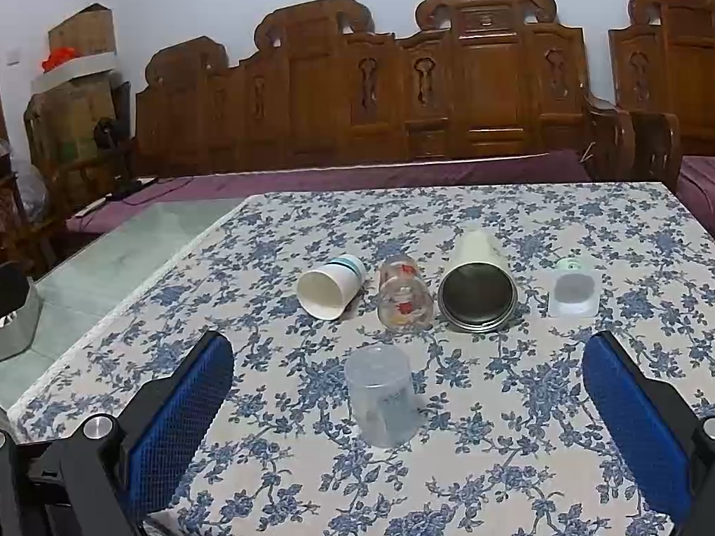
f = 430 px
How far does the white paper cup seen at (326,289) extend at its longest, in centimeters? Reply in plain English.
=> 9.7 cm, roughly.
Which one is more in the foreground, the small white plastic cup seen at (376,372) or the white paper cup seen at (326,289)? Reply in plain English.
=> The small white plastic cup, I think.
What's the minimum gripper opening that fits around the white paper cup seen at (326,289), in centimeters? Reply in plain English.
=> Maybe 6.1 cm.
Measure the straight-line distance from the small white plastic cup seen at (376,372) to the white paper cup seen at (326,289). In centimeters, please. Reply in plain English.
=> Straight line: 21.5 cm.
